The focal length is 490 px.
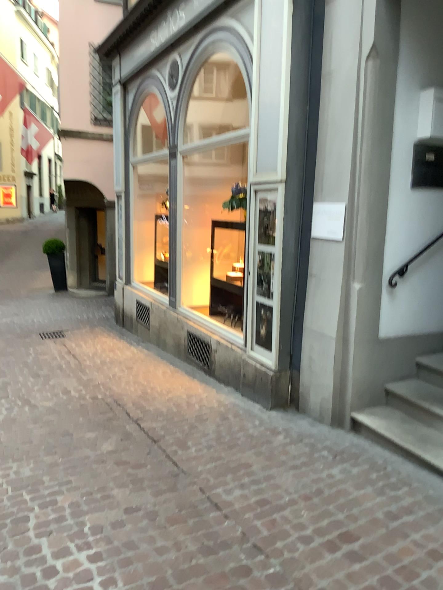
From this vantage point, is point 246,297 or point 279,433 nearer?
point 279,433

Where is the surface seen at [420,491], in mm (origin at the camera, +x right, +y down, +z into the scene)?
(1149, 1168, 2820)

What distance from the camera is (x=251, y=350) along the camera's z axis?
453 cm

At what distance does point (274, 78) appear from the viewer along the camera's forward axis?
13.3ft

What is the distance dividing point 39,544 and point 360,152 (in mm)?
3029

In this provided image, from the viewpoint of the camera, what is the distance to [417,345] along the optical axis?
3.82 m

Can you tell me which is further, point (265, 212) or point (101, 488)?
point (265, 212)

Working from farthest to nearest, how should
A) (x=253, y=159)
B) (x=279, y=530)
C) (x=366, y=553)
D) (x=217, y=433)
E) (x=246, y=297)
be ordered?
1. (x=246, y=297)
2. (x=253, y=159)
3. (x=217, y=433)
4. (x=279, y=530)
5. (x=366, y=553)

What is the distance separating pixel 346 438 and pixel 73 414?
2263mm

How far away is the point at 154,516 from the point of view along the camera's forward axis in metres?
2.64

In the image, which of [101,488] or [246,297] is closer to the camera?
[101,488]

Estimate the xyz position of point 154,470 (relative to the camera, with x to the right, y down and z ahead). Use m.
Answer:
(-0.43, 1.19, 3.19)

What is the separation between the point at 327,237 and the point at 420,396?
4.34ft

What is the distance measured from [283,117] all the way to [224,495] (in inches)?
114

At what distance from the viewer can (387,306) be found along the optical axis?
12.3ft

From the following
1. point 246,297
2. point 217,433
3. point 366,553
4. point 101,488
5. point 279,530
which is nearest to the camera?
point 366,553

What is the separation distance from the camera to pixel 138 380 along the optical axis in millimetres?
4957

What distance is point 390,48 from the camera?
3277mm

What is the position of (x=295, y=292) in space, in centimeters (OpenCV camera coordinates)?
(64, 4, 417)

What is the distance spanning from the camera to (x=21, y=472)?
3.18 meters

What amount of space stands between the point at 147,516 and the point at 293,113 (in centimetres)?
311

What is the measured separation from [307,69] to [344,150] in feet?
2.79

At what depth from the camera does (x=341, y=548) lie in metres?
2.30
